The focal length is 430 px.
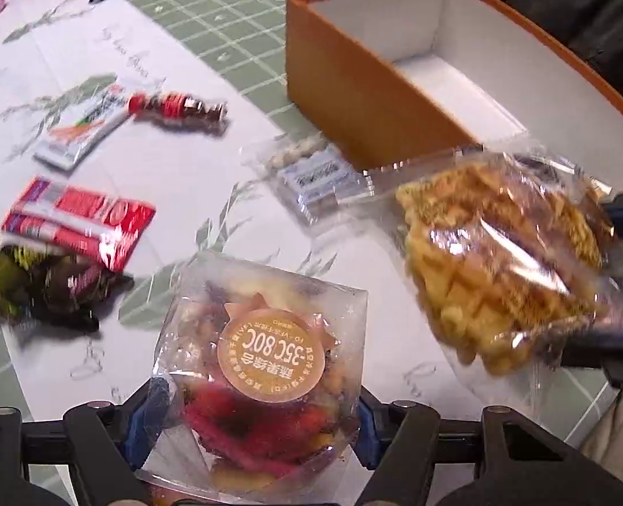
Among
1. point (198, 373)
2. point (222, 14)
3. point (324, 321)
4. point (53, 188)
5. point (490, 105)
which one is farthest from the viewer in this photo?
point (222, 14)

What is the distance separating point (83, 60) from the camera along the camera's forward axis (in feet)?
1.48

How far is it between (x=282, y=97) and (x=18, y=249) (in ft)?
0.93

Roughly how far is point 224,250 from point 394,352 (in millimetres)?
143

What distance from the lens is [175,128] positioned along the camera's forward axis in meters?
0.38

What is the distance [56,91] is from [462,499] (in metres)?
0.53

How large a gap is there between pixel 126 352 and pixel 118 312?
1.26 inches

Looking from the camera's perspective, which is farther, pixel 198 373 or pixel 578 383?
pixel 578 383

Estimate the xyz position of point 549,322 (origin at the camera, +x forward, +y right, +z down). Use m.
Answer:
(0.127, 0.080, 0.021)

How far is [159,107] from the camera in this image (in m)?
0.37

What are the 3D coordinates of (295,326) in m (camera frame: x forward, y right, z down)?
(0.128, -0.005, 0.022)

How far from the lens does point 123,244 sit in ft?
1.01

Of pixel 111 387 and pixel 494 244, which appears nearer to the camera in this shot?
pixel 494 244

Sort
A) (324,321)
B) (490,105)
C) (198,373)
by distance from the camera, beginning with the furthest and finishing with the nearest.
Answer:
(490,105)
(324,321)
(198,373)

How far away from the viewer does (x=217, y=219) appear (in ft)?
1.08

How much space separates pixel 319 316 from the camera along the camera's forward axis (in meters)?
0.14

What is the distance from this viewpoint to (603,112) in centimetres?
31.9

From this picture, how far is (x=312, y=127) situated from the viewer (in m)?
0.39

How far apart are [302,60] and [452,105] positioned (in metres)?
0.17

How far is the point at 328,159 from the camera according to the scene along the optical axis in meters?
0.35

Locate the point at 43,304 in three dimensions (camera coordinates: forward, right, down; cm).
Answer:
(25.4, -18.4, 3.3)

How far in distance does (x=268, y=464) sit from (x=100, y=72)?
0.48m

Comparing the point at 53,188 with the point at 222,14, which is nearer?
the point at 53,188
